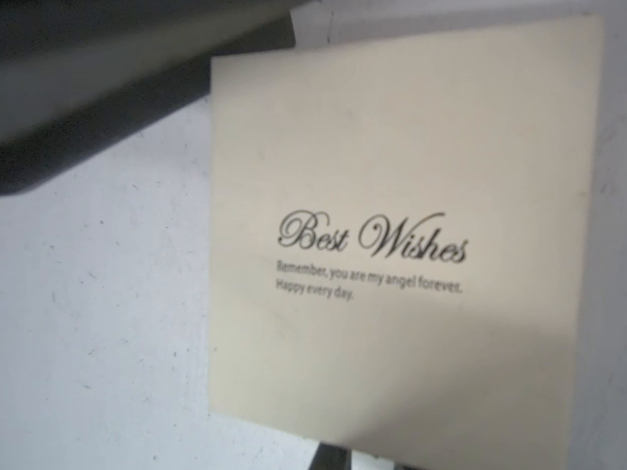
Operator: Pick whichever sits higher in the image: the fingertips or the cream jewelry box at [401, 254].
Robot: the cream jewelry box at [401, 254]
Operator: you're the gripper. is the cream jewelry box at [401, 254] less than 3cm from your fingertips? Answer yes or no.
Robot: no
